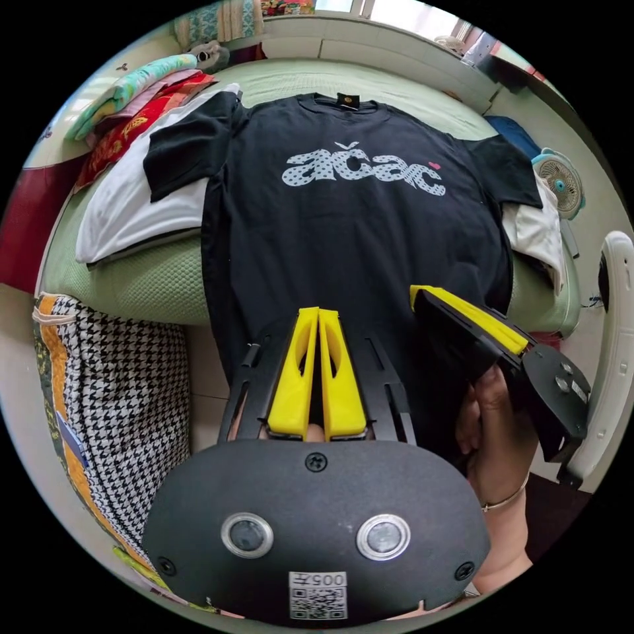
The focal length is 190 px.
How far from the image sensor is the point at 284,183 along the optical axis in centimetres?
22.1

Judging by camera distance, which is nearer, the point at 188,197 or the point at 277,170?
the point at 188,197

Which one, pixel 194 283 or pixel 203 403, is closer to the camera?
pixel 194 283

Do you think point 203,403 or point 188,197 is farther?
point 203,403

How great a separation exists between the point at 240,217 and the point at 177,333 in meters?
0.553

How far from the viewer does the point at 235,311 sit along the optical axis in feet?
0.656

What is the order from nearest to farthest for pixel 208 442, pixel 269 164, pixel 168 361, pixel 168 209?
pixel 168 209 < pixel 269 164 < pixel 168 361 < pixel 208 442

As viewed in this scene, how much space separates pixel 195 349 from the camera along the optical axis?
635 millimetres

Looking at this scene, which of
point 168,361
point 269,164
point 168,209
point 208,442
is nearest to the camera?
point 168,209

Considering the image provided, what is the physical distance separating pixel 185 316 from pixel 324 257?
0.227 m

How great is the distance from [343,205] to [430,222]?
0.139 metres

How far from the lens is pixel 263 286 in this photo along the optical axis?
0.654 feet

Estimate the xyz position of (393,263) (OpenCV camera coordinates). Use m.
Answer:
(0.095, -0.075, 0.218)

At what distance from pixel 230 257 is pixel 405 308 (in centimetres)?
21.7

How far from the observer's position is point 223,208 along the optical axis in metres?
0.199

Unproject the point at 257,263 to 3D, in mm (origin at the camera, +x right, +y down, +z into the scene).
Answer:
(-71, -68, 202)

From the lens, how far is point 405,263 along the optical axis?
0.725 ft

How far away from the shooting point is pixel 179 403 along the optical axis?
52.4cm

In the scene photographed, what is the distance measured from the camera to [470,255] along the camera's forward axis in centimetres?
23.4

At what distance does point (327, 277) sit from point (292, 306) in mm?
53

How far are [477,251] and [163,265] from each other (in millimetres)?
504

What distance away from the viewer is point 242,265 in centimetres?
20.0

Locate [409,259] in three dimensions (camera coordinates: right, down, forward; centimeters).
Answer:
(12.2, -8.4, 22.3)
